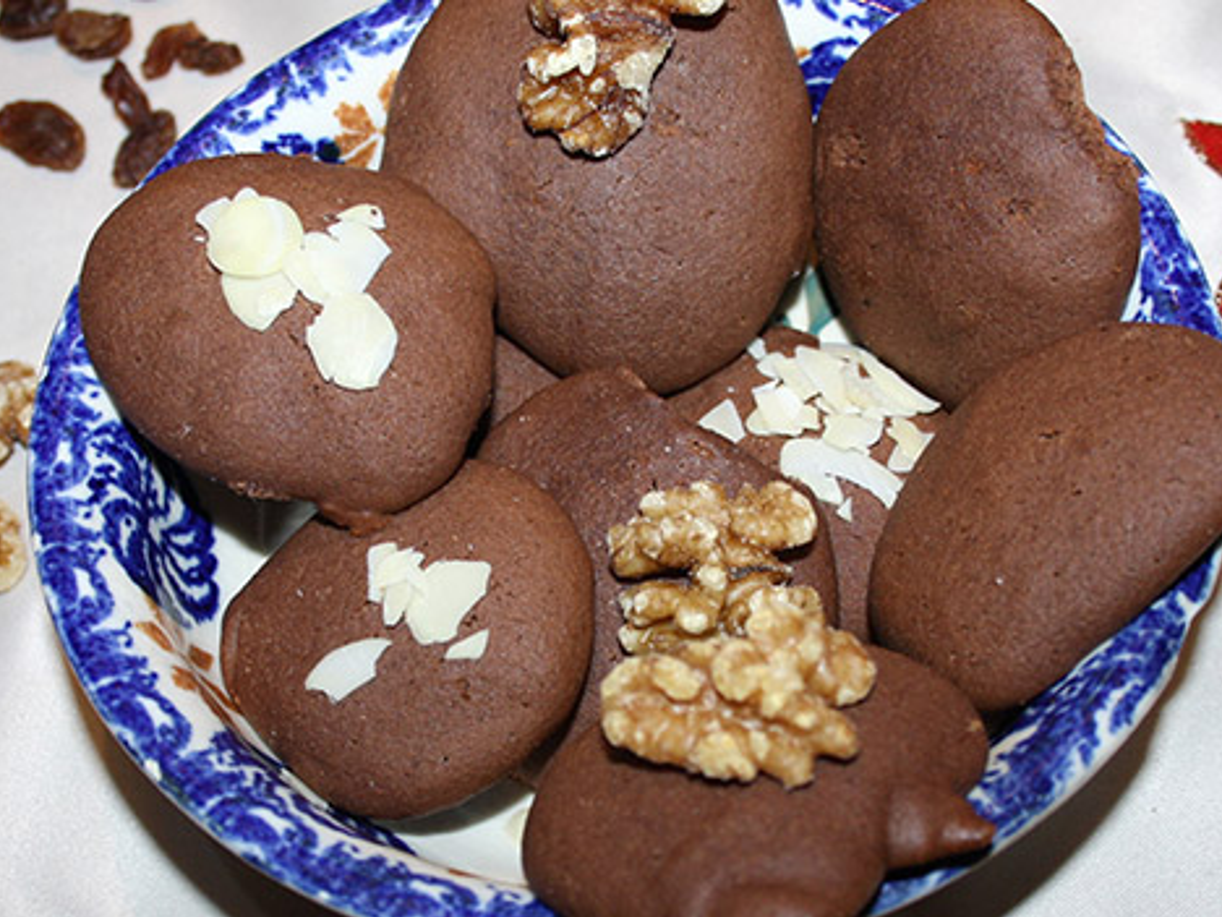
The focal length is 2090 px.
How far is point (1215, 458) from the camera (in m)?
0.30
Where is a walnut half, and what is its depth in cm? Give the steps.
Location: (745, 696)
Edge pixels: (604, 724), (873, 667)
Size in pixels = sqrt((873 - 604)^2 + (724 - 667)^2) = 275 px
Actual size ≈ 4.0 cm
Distance from the camera = focal length * actual size / size in pixels = 2090 * 4.0 / 275 = 30.4 cm
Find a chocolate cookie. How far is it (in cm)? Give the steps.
Location: (758, 832)
Edge pixels: (533, 889), (983, 769)
Size in pixels = sqrt((983 - 533)^2 + (889 - 769)^2) = 466 px
Actual size ≈ 6.6 cm
Distance from the camera = focal length * actual size / size in pixels = 2090 * 6.6 / 466 = 29.6 cm
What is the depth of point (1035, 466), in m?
0.32
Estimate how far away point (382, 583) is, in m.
0.32
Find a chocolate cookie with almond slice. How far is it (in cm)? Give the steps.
Location: (293, 327)
Edge pixels: (90, 249), (486, 401)
Size in pixels = sqrt((486 - 90)^2 + (401 - 249)^2) = 424 px
Actual size ≈ 6.5 cm
Distance from the camera = focal length * actual size / size in pixels = 2090 * 6.5 / 424 = 32.0 cm
